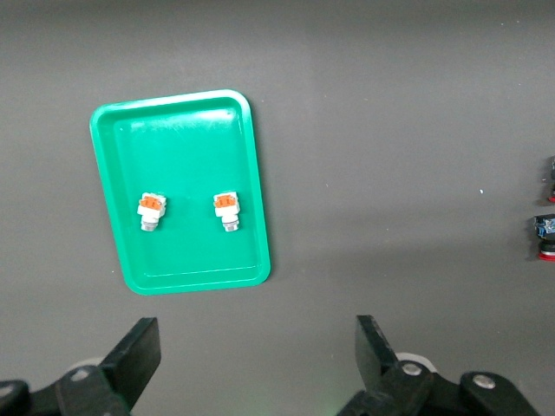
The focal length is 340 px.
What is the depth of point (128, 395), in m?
0.122
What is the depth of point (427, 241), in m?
0.591
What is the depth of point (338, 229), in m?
0.593
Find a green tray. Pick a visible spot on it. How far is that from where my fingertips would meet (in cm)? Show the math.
Where the fingertips would meet: at (259, 338), depth ~ 16.4 cm
Green tray: at (182, 147), depth ~ 57.2 cm
Forward = object depth - fingertip depth = 57.2 - 16.4 = 40.8 cm
Right of the fingertips ~ -15.6 cm
Down from the fingertips ~ -17.1 cm
Distance = sqrt(forward**2 + right**2 + down**2) = sqrt(40.8**2 + (-15.6)**2 + (-17.1)**2) = 46.9 cm
